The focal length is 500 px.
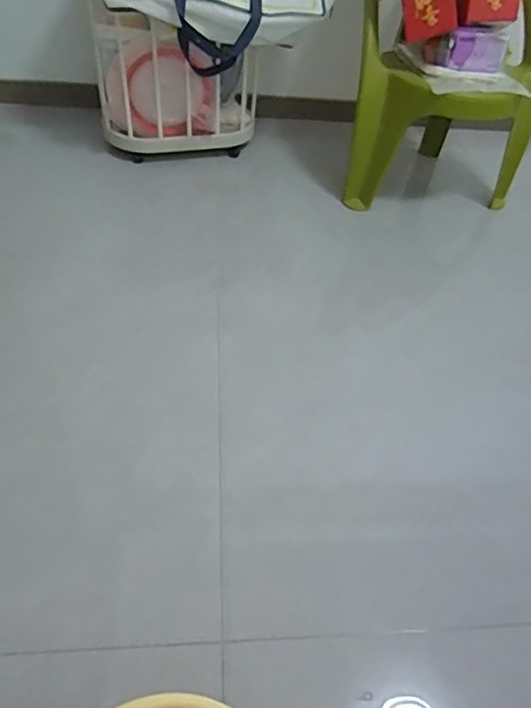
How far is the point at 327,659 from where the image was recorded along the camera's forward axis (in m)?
0.685

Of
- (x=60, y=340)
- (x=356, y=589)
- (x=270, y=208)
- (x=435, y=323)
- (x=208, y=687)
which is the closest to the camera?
(x=208, y=687)

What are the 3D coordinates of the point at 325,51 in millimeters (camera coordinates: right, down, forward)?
(180, -916, 1524)

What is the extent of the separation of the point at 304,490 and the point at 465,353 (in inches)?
21.83

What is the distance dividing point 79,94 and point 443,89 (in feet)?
3.154

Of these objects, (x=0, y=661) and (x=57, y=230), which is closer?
(x=0, y=661)

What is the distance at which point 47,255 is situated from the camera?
1.145m

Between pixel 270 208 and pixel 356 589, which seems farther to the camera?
pixel 270 208

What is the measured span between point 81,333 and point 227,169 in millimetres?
691

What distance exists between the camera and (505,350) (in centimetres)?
124.7

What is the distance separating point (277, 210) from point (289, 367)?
0.603 metres

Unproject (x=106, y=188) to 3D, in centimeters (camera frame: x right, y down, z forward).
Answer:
(-42.8, -44.5, 136.0)

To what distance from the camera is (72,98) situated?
4.606 feet

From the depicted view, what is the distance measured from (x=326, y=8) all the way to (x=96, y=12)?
518 mm

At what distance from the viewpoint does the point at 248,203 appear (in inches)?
54.64

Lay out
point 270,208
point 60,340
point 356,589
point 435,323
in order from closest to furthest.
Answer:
point 356,589
point 60,340
point 435,323
point 270,208

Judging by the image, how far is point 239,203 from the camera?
137.0 centimetres

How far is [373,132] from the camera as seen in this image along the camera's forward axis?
123.2 cm

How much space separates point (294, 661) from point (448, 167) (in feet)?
4.652

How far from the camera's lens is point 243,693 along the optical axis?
64.8 centimetres

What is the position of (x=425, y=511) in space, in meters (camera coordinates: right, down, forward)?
(0.256, 0.252, 0.808)

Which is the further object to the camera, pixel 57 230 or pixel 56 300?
pixel 57 230

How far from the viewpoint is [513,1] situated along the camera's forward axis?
3.515 feet
